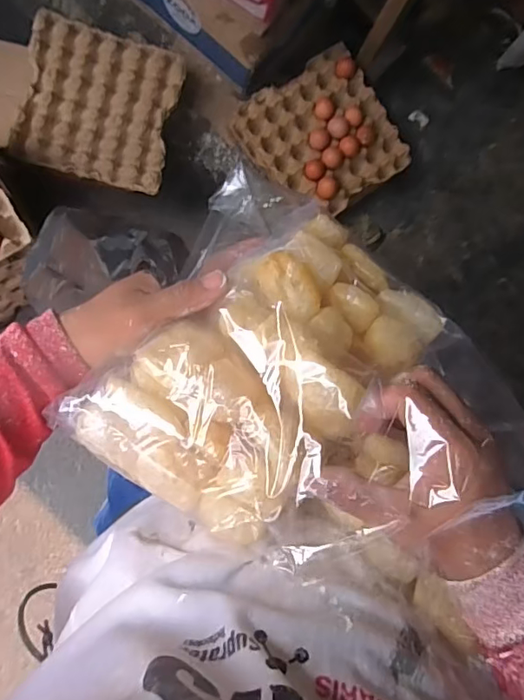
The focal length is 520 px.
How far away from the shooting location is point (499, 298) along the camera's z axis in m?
1.33

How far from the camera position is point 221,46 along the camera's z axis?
109.6 cm

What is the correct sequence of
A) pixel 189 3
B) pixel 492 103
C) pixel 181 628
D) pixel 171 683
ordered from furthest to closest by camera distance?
pixel 492 103, pixel 189 3, pixel 181 628, pixel 171 683

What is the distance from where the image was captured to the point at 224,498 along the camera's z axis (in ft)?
1.02

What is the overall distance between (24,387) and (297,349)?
177 mm

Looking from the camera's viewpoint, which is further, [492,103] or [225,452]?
[492,103]

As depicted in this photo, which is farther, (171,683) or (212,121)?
(212,121)

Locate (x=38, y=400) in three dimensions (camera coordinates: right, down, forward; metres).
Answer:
(-0.146, 0.033, 0.337)

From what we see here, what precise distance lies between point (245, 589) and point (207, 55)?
3.859 feet

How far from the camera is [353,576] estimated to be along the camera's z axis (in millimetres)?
308

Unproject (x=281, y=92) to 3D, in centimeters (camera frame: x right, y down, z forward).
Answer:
(4.3, -56.7, 113.7)

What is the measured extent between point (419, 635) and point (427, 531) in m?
0.07

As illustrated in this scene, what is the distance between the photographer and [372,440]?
35.3 centimetres

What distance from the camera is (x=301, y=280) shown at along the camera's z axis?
0.34m

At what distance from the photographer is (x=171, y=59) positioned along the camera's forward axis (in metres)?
1.09

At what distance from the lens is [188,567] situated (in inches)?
12.12

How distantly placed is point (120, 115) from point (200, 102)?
211 millimetres

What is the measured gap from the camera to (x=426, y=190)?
1.27 m

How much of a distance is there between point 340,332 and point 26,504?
1108 millimetres

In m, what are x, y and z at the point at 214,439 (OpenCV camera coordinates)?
(-0.028, 0.053, 0.306)

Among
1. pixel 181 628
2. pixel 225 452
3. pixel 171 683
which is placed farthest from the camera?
pixel 225 452

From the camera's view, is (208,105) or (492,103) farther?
(492,103)

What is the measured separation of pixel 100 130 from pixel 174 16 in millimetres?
307
